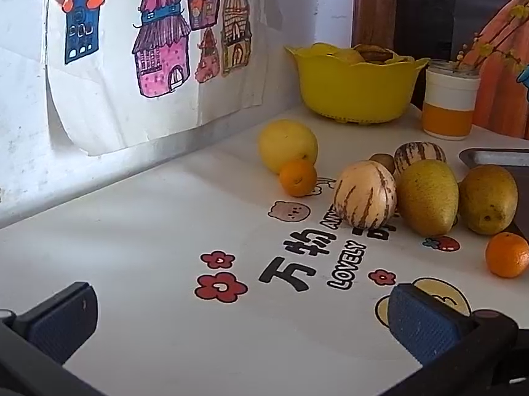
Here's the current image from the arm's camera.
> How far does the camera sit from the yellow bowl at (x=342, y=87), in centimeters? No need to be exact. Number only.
59
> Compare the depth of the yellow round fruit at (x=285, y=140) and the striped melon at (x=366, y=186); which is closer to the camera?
striped melon
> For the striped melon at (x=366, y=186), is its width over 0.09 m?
No.
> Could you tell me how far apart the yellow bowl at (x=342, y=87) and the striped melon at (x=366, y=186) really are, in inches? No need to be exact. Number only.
12
